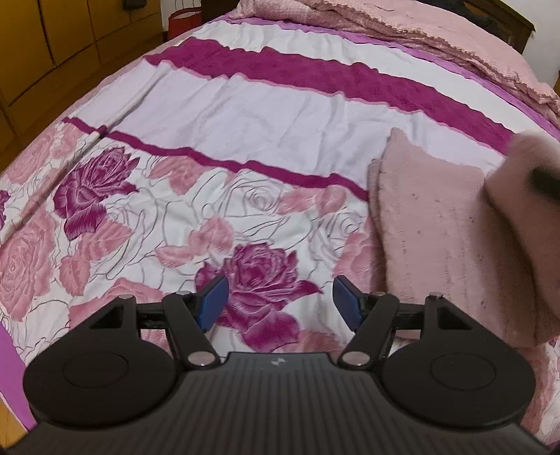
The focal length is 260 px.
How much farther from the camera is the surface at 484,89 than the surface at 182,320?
Taking the surface at 182,320 as the reference, the surface at 484,89 is farther away by 50.7 cm.

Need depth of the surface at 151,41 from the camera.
Judging by eye, the surface at 151,41 is 169.9 cm from the camera.

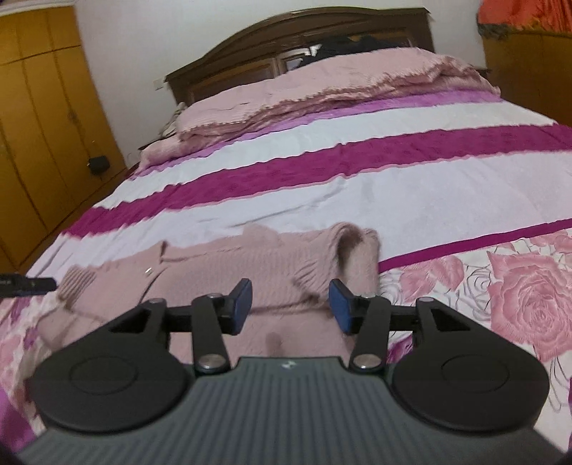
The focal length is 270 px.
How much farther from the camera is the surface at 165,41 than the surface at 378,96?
Taking the surface at 378,96 as the reference, the surface at 165,41 is farther away by 82.6 cm.

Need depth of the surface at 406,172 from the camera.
Judging by eye, the surface at 406,172 is 37.5 cm from the camera.

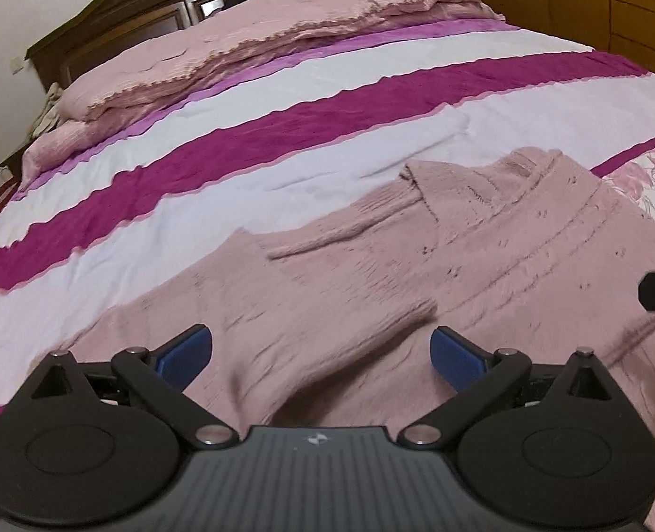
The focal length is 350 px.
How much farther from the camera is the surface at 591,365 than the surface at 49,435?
Taking the surface at 49,435 as the reference, the surface at 591,365 is farther away by 2.8 cm.

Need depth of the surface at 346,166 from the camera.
Judging by eye, the surface at 346,166 is 33.6 cm from the camera.

